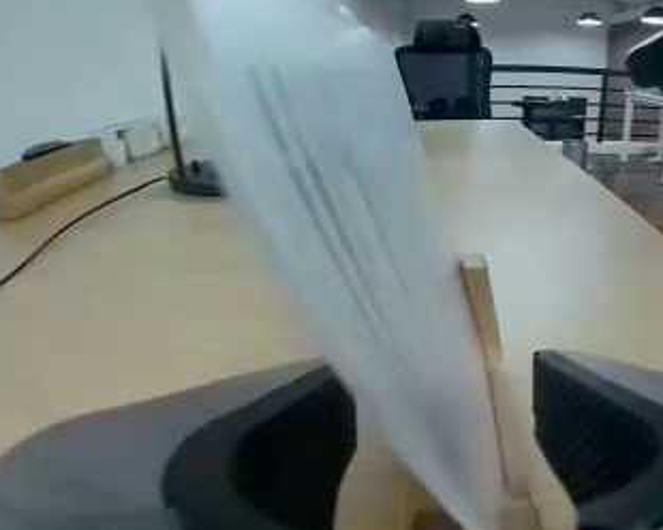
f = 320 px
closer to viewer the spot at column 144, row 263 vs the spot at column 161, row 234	spot at column 144, row 263
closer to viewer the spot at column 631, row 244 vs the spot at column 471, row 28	spot at column 631, row 244
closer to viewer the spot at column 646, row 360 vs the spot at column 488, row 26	spot at column 646, row 360
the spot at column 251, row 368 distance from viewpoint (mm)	181
